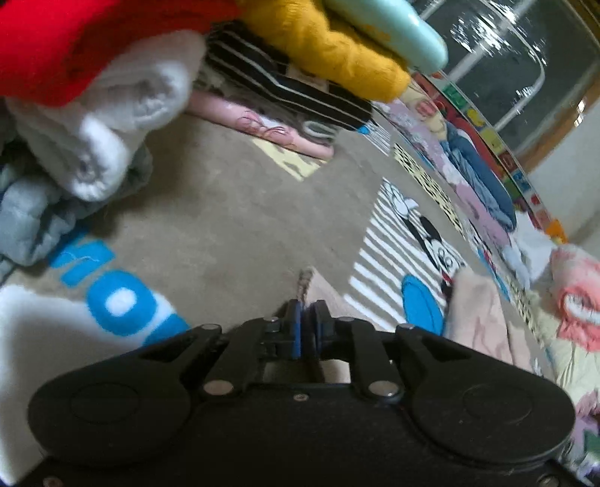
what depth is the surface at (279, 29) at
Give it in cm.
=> 16.8 cm
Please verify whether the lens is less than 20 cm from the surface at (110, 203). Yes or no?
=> yes
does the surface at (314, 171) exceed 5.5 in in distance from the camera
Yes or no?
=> yes
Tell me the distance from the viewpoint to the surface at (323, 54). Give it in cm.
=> 19.3 cm
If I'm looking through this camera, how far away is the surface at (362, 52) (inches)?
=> 7.9 in
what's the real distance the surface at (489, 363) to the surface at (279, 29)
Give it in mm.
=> 234 mm
